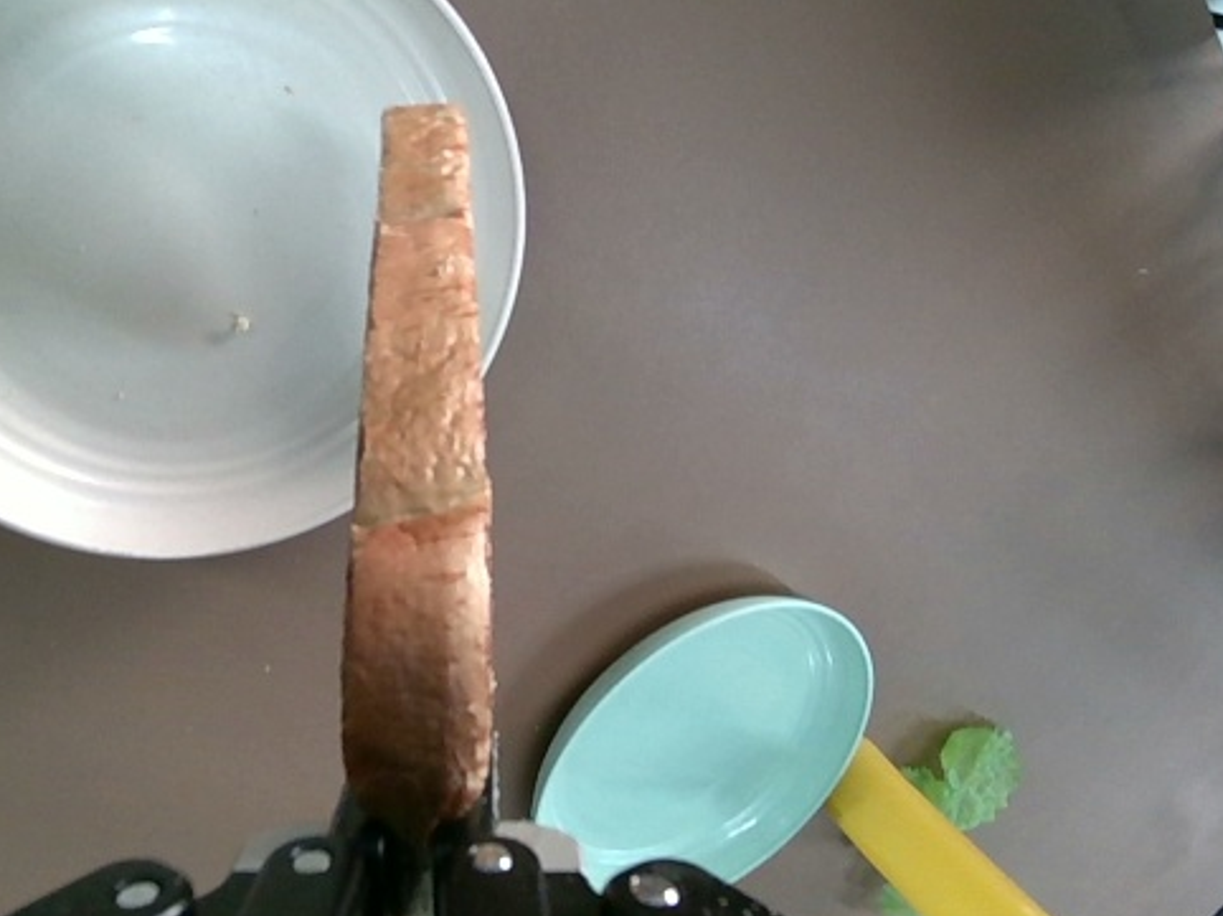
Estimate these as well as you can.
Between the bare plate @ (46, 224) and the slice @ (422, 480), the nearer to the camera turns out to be the slice.
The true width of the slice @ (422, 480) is two centimetres.
